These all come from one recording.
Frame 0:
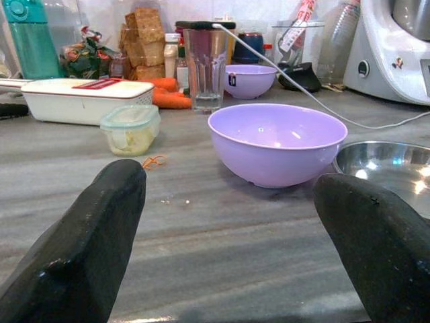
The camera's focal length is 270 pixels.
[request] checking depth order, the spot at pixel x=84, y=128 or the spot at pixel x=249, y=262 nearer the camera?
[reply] spot at pixel x=249, y=262
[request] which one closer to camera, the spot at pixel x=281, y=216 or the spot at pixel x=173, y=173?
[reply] spot at pixel x=281, y=216
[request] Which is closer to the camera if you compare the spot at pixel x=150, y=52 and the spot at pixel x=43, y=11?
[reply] spot at pixel x=43, y=11
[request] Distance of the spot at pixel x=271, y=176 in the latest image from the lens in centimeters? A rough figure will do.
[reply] 25
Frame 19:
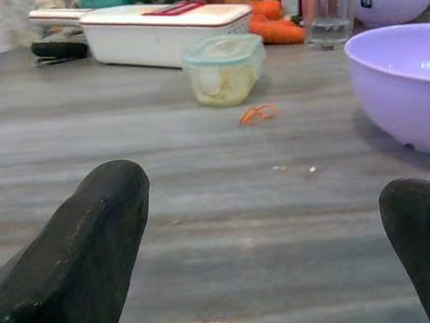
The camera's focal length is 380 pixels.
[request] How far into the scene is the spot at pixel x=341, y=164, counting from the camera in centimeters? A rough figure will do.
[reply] 24
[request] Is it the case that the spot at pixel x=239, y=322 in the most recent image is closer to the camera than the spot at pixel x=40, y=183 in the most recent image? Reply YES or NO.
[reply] YES
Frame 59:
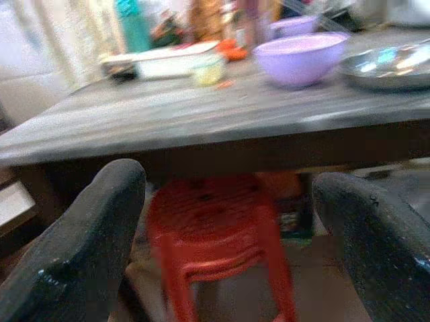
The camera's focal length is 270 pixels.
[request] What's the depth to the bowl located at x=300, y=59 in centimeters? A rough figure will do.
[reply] 38
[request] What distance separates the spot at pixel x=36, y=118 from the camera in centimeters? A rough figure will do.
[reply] 55
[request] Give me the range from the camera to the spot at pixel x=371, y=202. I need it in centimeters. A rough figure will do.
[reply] 7
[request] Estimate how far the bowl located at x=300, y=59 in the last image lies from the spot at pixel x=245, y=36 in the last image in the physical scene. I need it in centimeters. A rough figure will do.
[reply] 32
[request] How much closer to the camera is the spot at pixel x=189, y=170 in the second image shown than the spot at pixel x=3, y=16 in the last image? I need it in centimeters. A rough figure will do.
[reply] 69
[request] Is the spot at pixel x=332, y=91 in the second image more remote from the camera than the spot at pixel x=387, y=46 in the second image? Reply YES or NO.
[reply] YES
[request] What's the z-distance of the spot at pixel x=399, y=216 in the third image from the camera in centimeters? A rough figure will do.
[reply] 6
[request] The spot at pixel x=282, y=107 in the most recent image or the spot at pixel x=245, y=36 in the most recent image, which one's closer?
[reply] spot at pixel x=282, y=107 in the most recent image
